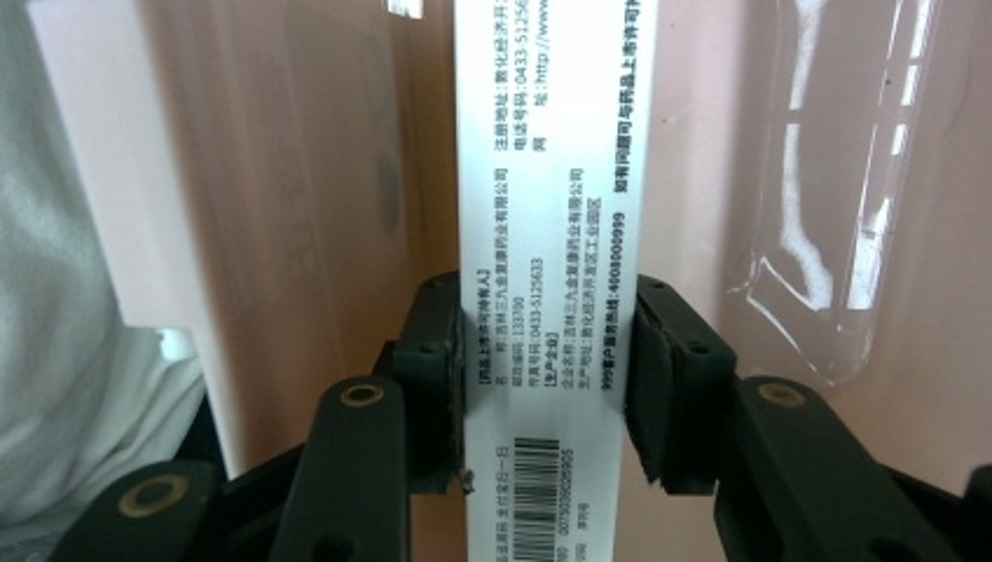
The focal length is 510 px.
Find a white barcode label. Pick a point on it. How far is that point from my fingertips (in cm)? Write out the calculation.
Where the fingertips would meet: pixel (535, 310), depth ≈ 11.2 cm
White barcode label: pixel (553, 55), depth ≈ 6.3 cm
Ahead = object depth - fingertip depth = 6.3 - 11.2 = -4.9 cm
Right of the fingertips ≈ -0.2 cm
Down from the fingertips ≈ -3.4 cm
Distance = sqrt(ahead^2 + right^2 + down^2) = sqrt((-4.9)^2 + (-0.2)^2 + (-3.4)^2) = 6.0 cm
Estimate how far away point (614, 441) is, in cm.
7.9
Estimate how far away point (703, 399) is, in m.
0.07
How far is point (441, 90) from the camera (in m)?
0.16
